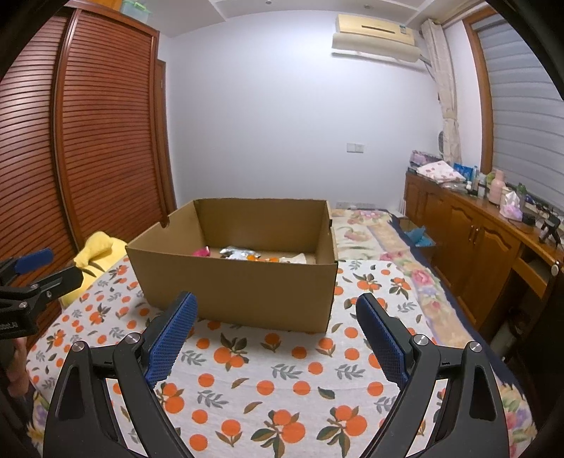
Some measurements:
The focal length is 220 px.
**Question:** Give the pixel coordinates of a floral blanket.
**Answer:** (x=374, y=229)

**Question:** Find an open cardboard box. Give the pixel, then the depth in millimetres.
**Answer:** (x=240, y=289), 261 mm

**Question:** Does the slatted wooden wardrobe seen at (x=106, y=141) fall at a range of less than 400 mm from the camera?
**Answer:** No

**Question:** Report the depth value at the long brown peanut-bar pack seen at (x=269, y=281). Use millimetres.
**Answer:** I can't answer that: there isn't a long brown peanut-bar pack in the photo.

